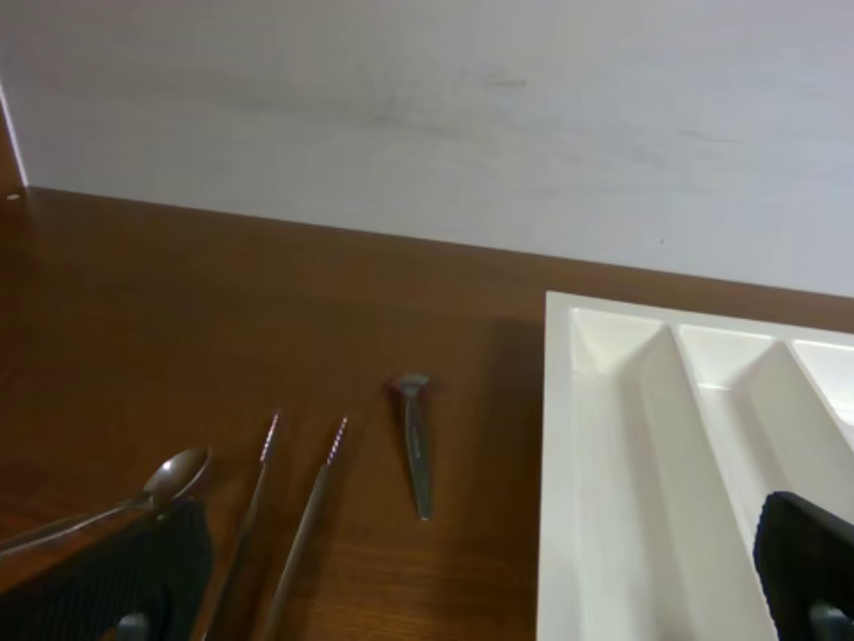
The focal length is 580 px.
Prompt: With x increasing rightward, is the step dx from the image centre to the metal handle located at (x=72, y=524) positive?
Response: no

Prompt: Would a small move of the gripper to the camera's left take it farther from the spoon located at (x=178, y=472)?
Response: no

